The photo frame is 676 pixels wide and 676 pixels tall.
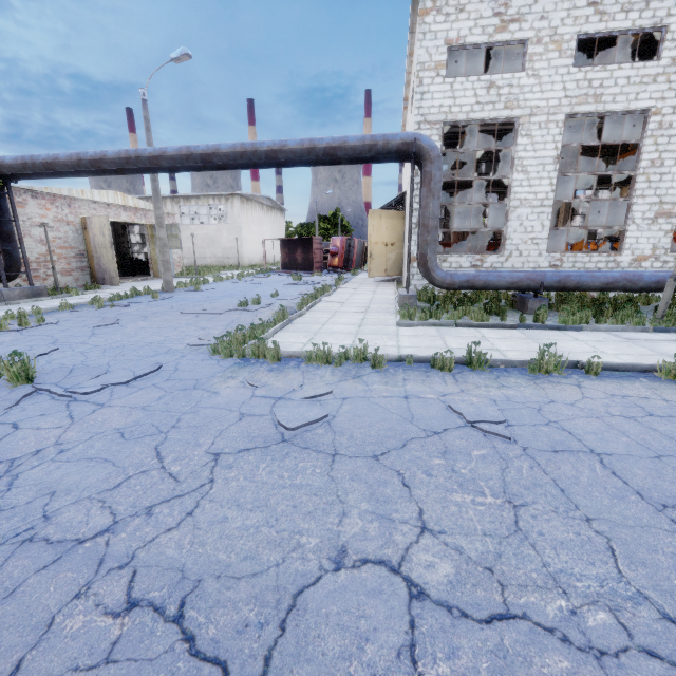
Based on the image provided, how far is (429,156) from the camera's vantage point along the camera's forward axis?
991 cm

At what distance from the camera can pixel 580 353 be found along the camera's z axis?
658 centimetres

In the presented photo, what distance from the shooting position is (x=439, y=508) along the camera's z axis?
2.68 m

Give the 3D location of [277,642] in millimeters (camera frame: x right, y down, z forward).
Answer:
(-318, 1595, 1770)

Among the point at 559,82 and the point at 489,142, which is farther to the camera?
the point at 489,142

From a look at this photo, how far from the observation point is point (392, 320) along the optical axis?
9859 mm

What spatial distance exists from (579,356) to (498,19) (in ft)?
44.4

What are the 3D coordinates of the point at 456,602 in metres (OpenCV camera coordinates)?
(0.69, 1.54, 1.96)

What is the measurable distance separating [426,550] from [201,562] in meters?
1.50

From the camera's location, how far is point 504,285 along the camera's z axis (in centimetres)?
1046

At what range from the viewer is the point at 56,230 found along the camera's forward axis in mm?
18109

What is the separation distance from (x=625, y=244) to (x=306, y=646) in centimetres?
1743

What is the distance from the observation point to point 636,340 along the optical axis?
7.51 metres

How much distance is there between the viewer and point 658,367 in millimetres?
5395

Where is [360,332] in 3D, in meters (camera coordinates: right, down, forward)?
(0.57, -0.15, 8.48)

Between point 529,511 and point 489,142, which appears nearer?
point 529,511

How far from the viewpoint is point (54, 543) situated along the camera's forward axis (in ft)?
7.82

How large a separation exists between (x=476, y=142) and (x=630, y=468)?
32.8 metres

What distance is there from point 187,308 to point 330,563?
11.6 meters

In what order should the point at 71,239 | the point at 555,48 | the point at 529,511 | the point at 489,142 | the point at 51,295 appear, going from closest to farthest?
the point at 529,511
the point at 555,48
the point at 51,295
the point at 71,239
the point at 489,142

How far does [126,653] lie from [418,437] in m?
2.82

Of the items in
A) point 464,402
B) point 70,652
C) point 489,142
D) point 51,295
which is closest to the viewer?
point 70,652

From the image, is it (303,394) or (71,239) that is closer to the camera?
(303,394)
